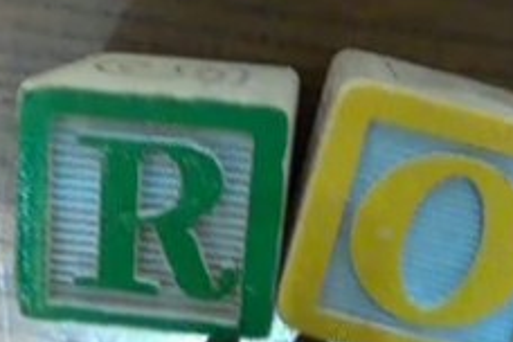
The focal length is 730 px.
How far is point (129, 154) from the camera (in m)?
0.08
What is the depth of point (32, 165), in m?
0.08
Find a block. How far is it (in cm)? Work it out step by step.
Location: (154, 136)
Opposite edges: (18, 180), (285, 203)
Span in pixels = sqrt((285 - 18)^2 + (203 - 180)^2) = 268 px
Physical span ≈ 3.0 cm
Depth = focal length * physical span / span in pixels = 730 * 3.0 / 268 = 8.2 cm
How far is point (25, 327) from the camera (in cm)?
11.8
